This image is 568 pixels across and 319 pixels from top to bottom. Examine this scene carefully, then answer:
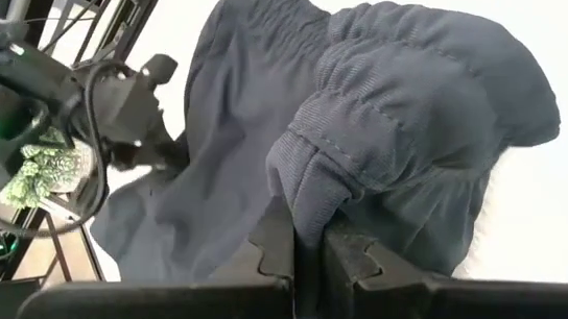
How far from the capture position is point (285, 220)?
0.085 meters

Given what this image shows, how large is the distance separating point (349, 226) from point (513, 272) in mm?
194

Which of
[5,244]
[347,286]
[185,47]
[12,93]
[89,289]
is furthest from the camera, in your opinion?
[5,244]

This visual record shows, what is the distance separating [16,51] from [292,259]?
0.307 metres

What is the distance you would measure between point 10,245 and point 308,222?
2.649 ft

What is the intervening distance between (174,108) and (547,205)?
1.264 feet

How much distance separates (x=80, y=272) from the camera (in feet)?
1.657

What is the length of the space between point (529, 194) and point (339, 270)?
210mm

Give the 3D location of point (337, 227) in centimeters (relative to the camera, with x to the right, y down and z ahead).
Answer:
(1.3, 1.6, 8.1)

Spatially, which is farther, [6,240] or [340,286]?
[6,240]

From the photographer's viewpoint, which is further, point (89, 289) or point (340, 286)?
point (340, 286)

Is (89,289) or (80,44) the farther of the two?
(80,44)

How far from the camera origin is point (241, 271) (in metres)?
0.060

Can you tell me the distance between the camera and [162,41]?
48.3 centimetres

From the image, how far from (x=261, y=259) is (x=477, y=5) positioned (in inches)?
10.84

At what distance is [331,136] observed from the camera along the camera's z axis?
95mm

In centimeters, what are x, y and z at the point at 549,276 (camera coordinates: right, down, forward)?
(15.8, 7.0, 20.8)

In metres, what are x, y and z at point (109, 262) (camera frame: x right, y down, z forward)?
(-0.246, 0.144, 0.461)

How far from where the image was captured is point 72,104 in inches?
11.04

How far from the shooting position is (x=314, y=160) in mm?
93

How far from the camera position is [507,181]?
0.227 m

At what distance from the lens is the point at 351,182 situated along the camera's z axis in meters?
0.092

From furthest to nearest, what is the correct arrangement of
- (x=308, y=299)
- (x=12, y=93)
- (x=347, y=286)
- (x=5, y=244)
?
(x=5, y=244) → (x=12, y=93) → (x=308, y=299) → (x=347, y=286)
